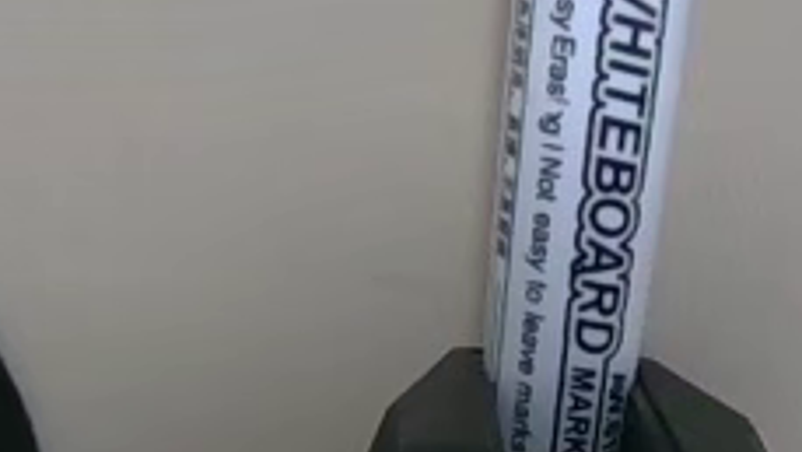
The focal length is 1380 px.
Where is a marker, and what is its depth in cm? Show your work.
Pixel: (611, 50)
Opposite edges: (508, 69), (679, 88)
Span in the image = √((679 - 508)² + (88 - 69)²) = 172 px
True span ≈ 1.4 cm
Depth = focal length · true span / span in the image = 1380 · 1.4 / 172 = 11.2 cm
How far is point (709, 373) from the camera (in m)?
0.13
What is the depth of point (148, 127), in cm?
13.5
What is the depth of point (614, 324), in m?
0.12
